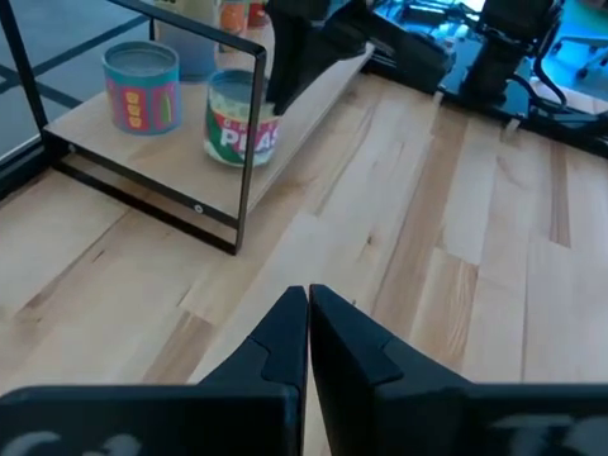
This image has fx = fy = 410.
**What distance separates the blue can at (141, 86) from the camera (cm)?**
The depth is 32.7 cm.

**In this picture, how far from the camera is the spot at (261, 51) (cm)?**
Roughly 21.9 cm.

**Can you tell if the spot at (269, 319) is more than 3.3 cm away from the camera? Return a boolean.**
true

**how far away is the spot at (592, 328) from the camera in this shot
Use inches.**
It's about 14.9 in away.

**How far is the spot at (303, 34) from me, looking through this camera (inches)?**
Maybe 10.9 in.

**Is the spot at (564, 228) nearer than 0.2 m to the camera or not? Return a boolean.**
false

